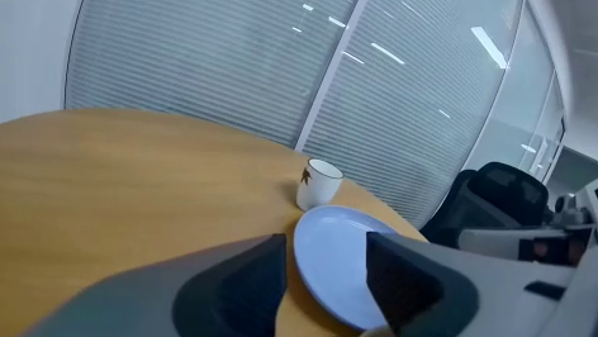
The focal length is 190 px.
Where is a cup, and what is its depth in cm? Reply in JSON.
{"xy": [321, 179], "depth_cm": 33.9}
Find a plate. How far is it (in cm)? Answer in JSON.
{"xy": [330, 236], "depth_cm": 30.5}
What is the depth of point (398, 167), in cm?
93.3
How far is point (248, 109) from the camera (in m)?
0.645
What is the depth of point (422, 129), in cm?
88.2
